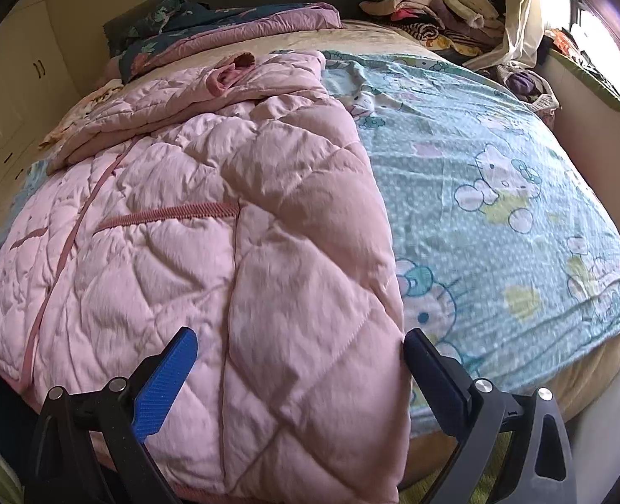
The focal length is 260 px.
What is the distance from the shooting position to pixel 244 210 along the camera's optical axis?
0.508ft

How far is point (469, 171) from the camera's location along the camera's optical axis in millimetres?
193

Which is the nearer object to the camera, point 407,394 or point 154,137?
point 407,394

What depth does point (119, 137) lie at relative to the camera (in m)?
0.270

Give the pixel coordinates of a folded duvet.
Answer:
(240, 23)

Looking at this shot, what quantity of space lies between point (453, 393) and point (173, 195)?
0.200 metres

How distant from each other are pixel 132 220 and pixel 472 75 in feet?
2.090

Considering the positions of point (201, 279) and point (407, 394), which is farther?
point (201, 279)

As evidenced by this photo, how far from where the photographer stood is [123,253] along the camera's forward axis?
139 mm

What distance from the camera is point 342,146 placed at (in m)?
0.168

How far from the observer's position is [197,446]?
0.268 ft

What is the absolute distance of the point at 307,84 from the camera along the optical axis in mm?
263

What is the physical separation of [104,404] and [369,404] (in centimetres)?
9.3

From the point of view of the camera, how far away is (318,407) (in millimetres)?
85

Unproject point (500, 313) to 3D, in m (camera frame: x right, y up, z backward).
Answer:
(0.120, -0.037, -0.124)

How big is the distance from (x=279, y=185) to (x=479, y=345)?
154mm

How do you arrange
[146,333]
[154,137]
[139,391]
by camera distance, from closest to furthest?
1. [139,391]
2. [146,333]
3. [154,137]

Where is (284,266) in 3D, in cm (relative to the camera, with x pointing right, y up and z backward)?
(-1.2, -0.7, -12.4)
